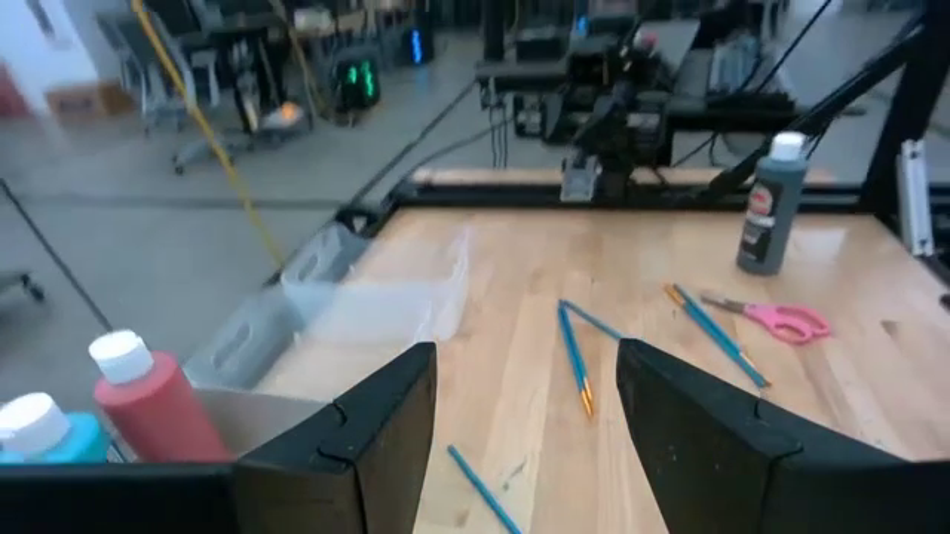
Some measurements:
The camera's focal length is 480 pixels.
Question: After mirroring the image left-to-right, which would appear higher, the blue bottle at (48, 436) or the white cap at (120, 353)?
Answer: The white cap.

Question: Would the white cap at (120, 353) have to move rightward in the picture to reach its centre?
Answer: Yes.

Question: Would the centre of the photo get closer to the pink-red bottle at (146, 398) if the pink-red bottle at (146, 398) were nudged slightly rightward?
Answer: Yes.

